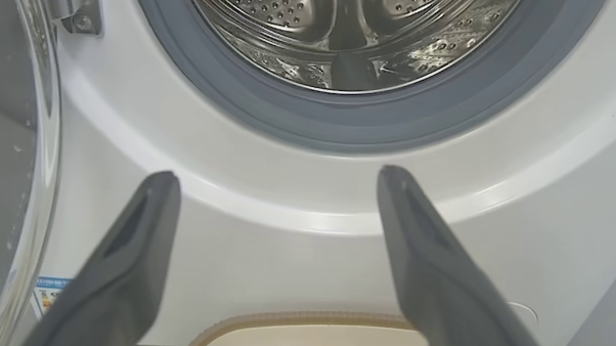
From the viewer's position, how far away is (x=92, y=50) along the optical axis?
13.43 inches

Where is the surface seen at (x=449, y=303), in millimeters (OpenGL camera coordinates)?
(22, -20, -82)

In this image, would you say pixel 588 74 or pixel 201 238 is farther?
pixel 201 238

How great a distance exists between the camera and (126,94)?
1.208 feet

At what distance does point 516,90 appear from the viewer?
0.38 meters

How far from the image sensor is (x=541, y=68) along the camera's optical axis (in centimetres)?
37.0

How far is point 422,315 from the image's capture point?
88 mm

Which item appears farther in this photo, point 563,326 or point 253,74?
point 563,326

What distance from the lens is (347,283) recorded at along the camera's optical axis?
49.7 cm

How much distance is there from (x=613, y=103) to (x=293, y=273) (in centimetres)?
30.1

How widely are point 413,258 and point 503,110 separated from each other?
1.121 ft

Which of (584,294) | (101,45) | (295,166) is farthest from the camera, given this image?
(584,294)

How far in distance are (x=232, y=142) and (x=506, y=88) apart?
21.5cm

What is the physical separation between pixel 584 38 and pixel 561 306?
29.6 centimetres

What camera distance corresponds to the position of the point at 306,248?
0.47 metres

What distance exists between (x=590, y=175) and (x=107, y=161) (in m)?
0.38

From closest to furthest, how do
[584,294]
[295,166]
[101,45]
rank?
[101,45]
[295,166]
[584,294]

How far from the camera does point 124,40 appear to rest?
0.34 meters

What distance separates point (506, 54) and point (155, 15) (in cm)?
25.5

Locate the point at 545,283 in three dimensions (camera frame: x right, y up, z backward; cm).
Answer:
(22.5, -10.3, -51.0)

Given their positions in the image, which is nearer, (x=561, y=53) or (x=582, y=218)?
(x=561, y=53)

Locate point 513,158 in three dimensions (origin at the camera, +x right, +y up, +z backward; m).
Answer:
(0.167, 0.013, -0.424)

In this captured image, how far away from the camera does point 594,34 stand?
1.155 ft
